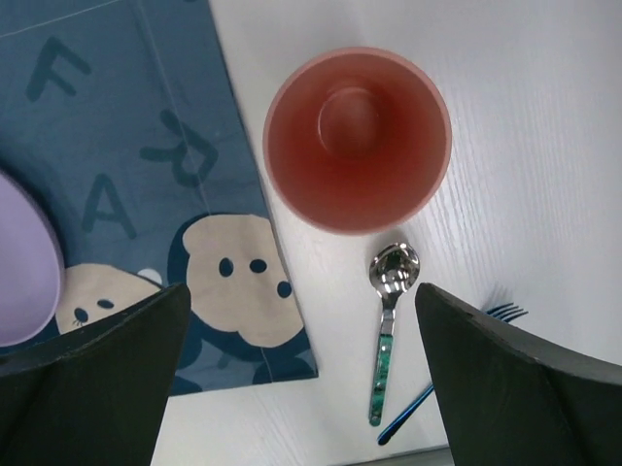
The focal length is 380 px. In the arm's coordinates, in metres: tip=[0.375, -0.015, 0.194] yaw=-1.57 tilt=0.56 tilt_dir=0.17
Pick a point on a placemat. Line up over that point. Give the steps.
Placemat: pixel (121, 130)
Where the gripper would land: (326, 194)
Gap right in the picture ≈ -0.169 m
Gap up in the picture ≈ 0.050 m
Picture right, in the arm's axes = (cos(yaw), sin(yaw)) = (cos(-1.57), sin(-1.57)) = (0.001, -1.000)
Picture up, in the arm's axes = (-sin(yaw), cos(yaw)) = (1.000, 0.001)
Move = gap right * picture right + gap up * picture up = -0.169 * (0.001, -1.000) + 0.050 * (1.000, 0.001) = (0.050, 0.169) m
Target = tip + move = (0.375, -0.015) + (0.050, 0.169) = (0.425, 0.154) m
Length of the move = sqrt(0.050^2 + 0.169^2) = 0.176 m
Lined up before moving (within 0.02 m)? 0.176 >= 0.02, so no
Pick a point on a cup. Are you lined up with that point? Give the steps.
Cup: pixel (357, 130)
Where the gripper would land: (326, 194)
Gap right in the picture ≈ 0.023 m
Gap up in the picture ≈ 0.053 m
Picture right, in the arm's axes = (cos(yaw), sin(yaw)) = (cos(-1.57), sin(-1.57)) = (0.001, -1.000)
Picture up, in the arm's axes = (-sin(yaw), cos(yaw)) = (1.000, 0.001)
Move = gap right * picture right + gap up * picture up = 0.023 * (0.001, -1.000) + 0.053 * (1.000, 0.001) = (0.053, -0.023) m
Target = tip + move = (0.375, -0.015) + (0.053, -0.023) = (0.428, -0.038) m
Length of the move = sqrt(0.053^2 + (-0.023)^2) = 0.058 m
Lined up (within 0.02 m)? 0.058 >= 0.02, so no
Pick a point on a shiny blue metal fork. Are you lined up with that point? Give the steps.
Shiny blue metal fork: pixel (506, 313)
Where the gripper would land: (326, 194)
Gap right in the picture ≈ 0.163 m
Gap up in the picture ≈ -0.102 m
Picture right, in the arm's axes = (cos(yaw), sin(yaw)) = (cos(-1.57), sin(-1.57)) = (0.001, -1.000)
Picture up, in the arm's axes = (-sin(yaw), cos(yaw)) = (1.000, 0.001)
Move = gap right * picture right + gap up * picture up = 0.163 * (0.001, -1.000) + (-0.102) * (1.000, 0.001) = (-0.102, -0.163) m
Target = tip + move = (0.375, -0.015) + (-0.102, -0.163) = (0.273, -0.178) m
Length of the move = sqrt((-0.102)^2 + (-0.163)^2) = 0.192 m
Lined up (within 0.02 m)? 0.192 >= 0.02, so no
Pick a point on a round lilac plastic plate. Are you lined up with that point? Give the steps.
Round lilac plastic plate: pixel (31, 257)
Where the gripper would land: (326, 194)
Gap right in the picture ≈ -0.280 m
Gap up in the picture ≈ -0.069 m
Picture right, in the arm's axes = (cos(yaw), sin(yaw)) = (cos(-1.57), sin(-1.57)) = (0.001, -1.000)
Picture up, in the arm's axes = (-sin(yaw), cos(yaw)) = (1.000, 0.001)
Move = gap right * picture right + gap up * picture up = -0.280 * (0.001, -1.000) + (-0.069) * (1.000, 0.001) = (-0.069, 0.280) m
Target = tip + move = (0.375, -0.015) + (-0.069, 0.280) = (0.306, 0.265) m
Length of the move = sqrt((-0.069)^2 + 0.280^2) = 0.288 m
Lined up (within 0.02 m)? 0.288 >= 0.02, so no
